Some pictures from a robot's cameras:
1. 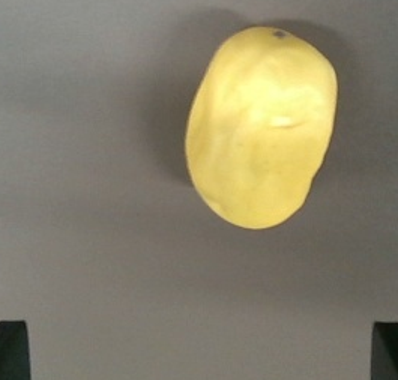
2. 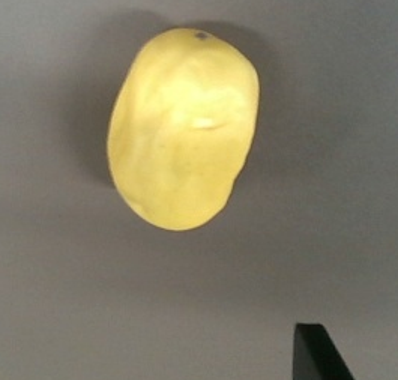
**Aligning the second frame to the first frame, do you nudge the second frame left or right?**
right

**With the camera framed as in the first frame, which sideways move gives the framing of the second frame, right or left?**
right

